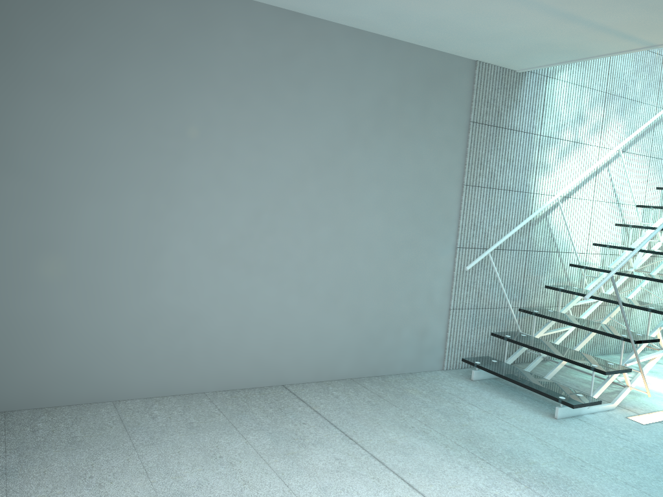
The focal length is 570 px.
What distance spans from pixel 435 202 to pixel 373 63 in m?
0.93

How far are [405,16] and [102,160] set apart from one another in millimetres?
1633

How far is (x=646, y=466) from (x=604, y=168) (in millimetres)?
2446

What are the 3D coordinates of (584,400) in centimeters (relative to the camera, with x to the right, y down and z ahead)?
(134, 91, 304)

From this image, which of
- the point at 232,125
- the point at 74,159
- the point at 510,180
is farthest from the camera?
the point at 510,180

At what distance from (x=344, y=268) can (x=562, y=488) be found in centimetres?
155

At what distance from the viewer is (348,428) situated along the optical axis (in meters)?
2.66

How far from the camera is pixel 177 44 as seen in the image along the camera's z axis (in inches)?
107

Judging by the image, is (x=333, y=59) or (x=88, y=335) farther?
(x=333, y=59)

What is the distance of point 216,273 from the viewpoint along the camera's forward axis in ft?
9.56

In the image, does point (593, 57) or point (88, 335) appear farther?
point (593, 57)

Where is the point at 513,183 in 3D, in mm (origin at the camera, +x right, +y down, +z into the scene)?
(1233, -307, 3896)

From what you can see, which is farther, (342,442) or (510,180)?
(510,180)

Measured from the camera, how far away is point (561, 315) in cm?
376

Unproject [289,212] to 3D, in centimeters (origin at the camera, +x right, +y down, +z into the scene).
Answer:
(-22, -9, 309)

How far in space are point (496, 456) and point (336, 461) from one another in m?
0.73

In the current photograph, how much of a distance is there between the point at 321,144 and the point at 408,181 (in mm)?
633

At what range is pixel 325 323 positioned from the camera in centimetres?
327

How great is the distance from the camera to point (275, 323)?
3111 mm

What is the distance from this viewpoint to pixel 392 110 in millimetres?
3352

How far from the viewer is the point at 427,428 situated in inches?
108

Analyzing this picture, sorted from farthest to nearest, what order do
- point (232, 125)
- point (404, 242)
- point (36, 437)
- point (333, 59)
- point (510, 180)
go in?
point (510, 180) > point (404, 242) > point (333, 59) > point (232, 125) > point (36, 437)

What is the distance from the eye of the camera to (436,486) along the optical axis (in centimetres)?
219
